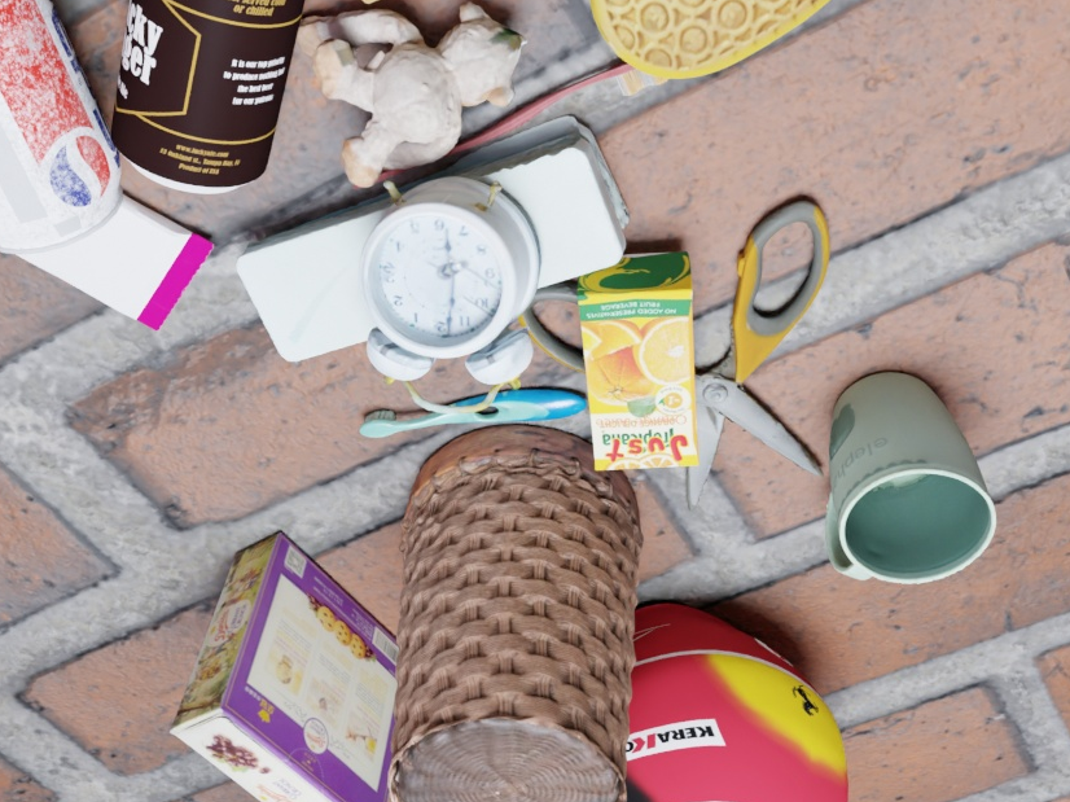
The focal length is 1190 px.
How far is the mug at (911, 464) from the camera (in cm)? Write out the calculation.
Edge pixels: (907, 372), (907, 584)
True size parallel to the image plane ≈ 12.1 cm
Apparent size = 584 - 372 = 212 px
Depth = focal length × true size / apparent size = 1190 × 12.1 / 212 = 67.9 cm
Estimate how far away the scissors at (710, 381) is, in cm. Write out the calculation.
Edge pixels: (530, 337), (824, 215)
True size parallel to the image plane ≈ 18.3 cm
Apparent size = √((824 - 530)² + (337 - 215)²) = 318 px
Depth = focal length × true size / apparent size = 1190 × 18.3 / 318 = 68.5 cm
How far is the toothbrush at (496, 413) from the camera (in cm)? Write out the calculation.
Edge pixels: (364, 421), (586, 398)
True size parallel to the image plane ≈ 13.2 cm
Apparent size = √((586 - 364)² + (421 - 398)²) = 223 px
Depth = focal length × true size / apparent size = 1190 × 13.2 / 223 = 70.4 cm
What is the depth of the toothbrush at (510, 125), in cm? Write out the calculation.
Edge pixels: (378, 175), (650, 79)
True size parallel to the image plane ≈ 14.5 cm
Apparent size = √((650 - 378)² + (175 - 79)²) = 288 px
Depth = focal length × true size / apparent size = 1190 × 14.5 / 288 = 59.9 cm
